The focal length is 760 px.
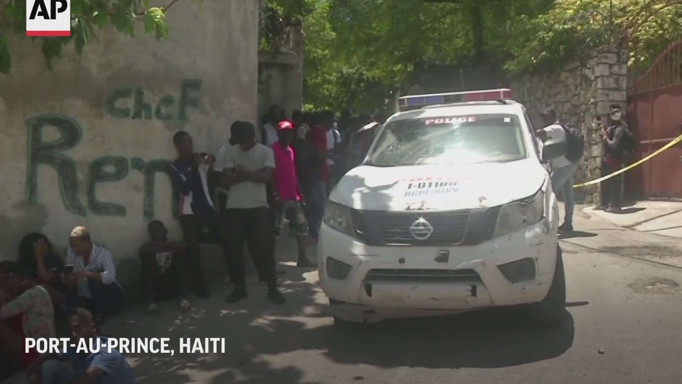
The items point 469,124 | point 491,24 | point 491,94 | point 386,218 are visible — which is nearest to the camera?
point 386,218

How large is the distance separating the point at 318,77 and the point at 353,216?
30.1 m

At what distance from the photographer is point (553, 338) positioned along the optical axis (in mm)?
5752

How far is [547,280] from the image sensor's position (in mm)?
5483

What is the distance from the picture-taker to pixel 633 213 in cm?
1197

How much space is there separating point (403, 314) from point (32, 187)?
367cm

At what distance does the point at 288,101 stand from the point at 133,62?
24.7 feet

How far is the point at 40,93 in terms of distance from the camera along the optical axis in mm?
7156

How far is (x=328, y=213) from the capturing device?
600cm

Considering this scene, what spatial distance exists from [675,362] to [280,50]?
43.9ft

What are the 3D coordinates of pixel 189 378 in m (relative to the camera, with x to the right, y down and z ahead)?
(-1.08, 1.33, 5.46)

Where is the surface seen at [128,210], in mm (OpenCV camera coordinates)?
(-2088, 179, 7475)

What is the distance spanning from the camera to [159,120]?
24.9ft

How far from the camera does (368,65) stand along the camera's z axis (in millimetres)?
23949

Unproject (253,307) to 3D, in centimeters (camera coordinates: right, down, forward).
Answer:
(-81, 107, 708)

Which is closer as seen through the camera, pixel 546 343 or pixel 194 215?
pixel 546 343

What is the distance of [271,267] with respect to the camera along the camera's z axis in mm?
7217

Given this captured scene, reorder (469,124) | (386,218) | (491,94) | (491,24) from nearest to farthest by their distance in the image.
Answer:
(386,218)
(469,124)
(491,94)
(491,24)

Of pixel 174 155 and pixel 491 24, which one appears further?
pixel 491 24

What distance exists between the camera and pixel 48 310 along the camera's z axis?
5.75 meters

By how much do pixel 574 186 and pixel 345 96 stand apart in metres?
29.8

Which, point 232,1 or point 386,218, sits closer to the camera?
point 386,218

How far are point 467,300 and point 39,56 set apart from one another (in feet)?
15.1
